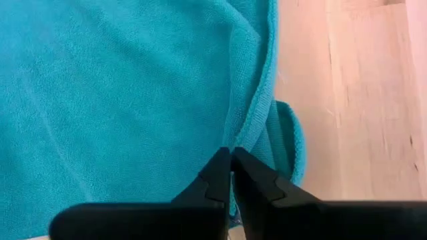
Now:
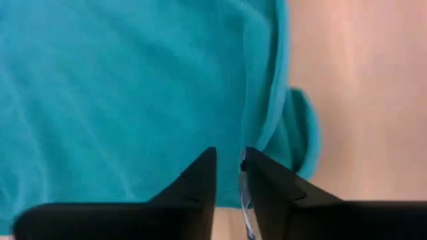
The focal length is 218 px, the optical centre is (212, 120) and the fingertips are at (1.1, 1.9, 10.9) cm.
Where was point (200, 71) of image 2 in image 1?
[180, 73]
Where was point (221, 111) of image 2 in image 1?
[201, 116]
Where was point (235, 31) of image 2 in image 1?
[221, 37]
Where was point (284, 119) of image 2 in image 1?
[268, 128]
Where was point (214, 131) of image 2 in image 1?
[192, 136]
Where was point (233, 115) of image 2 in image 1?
[214, 122]
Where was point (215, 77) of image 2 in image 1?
[198, 82]
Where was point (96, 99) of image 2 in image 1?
[62, 101]
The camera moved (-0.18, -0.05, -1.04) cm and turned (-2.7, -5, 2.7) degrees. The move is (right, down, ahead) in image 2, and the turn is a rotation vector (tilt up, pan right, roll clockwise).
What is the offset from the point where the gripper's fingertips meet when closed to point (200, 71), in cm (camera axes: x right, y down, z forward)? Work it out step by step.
Match in image 1: (180, 73)
Lens distortion: small
Without the rotation = (180, 73) rotated by (2.7, 5, -2.7) degrees = (197, 64)
Shift in y = 64 - 71 = -7 px, too small to triangulate
Depth ≈ 15.8 cm
Right of the camera = (x - centre x) · depth / focal length = (200 - 212) · 15.8 / 218 = -0.9 cm
Down from the camera = (y - centre y) · depth / focal length = (71 - 120) · 15.8 / 218 = -3.6 cm
From the fingertips = (right, down, depth) - fingertips = (-0.9, -3.6, 15.8) - (1.1, 1.9, 10.9) = (-2.0, -5.5, 4.9) cm
Between the fingers? no
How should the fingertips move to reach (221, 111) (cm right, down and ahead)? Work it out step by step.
Match in image 1: (201, 116)
Lens distortion: small
Without the rotation = (201, 116) rotated by (2.7, 5, -2.7) degrees = (220, 106)
Shift in y = 106 - 111 = -5 px, too small to triangulate
Depth ≈ 15.5 cm
Right of the camera = (x - centre x) · depth / focal length = (221 - 212) · 15.5 / 218 = 0.6 cm
Down from the camera = (y - centre y) · depth / focal length = (111 - 120) · 15.5 / 218 = -0.6 cm
From the fingertips = (right, down, depth) - fingertips = (0.6, -0.6, 15.5) - (1.1, 1.9, 10.9) = (-0.5, -2.5, 4.6) cm
Between the fingers? no
